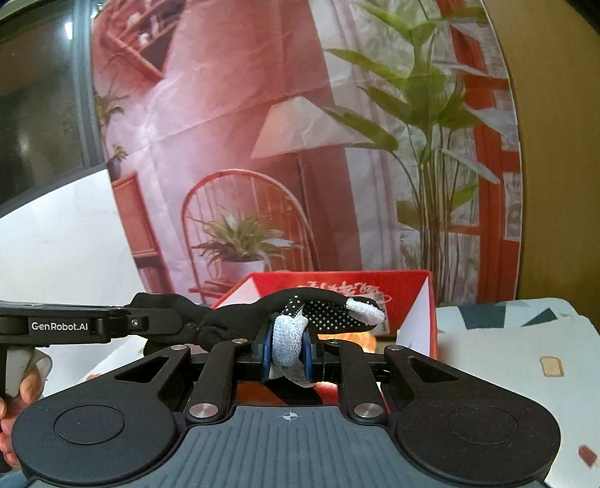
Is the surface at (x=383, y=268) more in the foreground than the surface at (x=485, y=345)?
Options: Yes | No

No

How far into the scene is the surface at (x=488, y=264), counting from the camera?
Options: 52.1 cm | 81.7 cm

52.1 cm

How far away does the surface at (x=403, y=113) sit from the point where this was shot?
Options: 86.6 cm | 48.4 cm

48.4 cm

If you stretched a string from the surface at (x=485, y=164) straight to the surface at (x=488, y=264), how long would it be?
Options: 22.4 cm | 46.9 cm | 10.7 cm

22.4 cm

